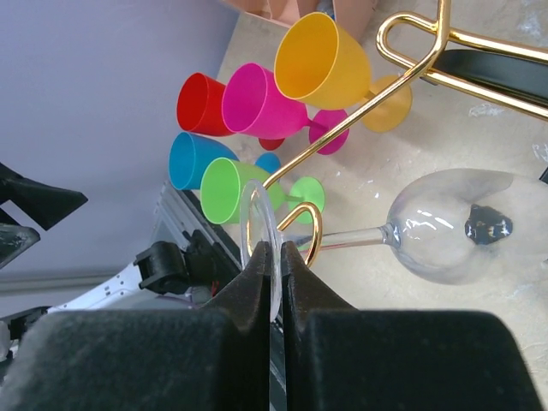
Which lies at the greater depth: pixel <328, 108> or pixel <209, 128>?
pixel <209, 128>

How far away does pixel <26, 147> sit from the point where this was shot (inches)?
25.1

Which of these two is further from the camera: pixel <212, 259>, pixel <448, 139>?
pixel <212, 259>

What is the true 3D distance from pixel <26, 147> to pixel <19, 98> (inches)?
3.8

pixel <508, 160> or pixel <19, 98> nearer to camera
pixel <508, 160>

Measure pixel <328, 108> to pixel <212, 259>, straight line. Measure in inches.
16.8

